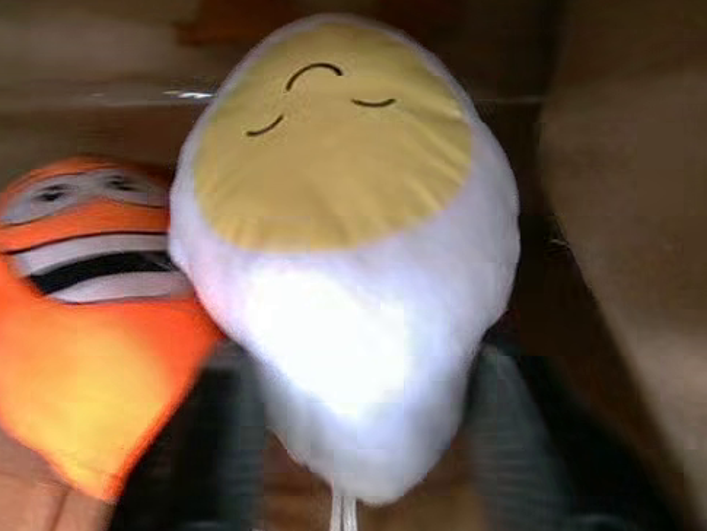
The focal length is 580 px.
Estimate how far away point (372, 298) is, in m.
0.08
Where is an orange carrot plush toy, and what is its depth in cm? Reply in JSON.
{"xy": [88, 333], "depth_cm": 12.9}
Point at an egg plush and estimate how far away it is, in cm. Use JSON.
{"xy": [344, 197], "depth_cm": 8.5}
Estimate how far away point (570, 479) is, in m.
0.07
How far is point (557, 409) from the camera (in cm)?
7.4
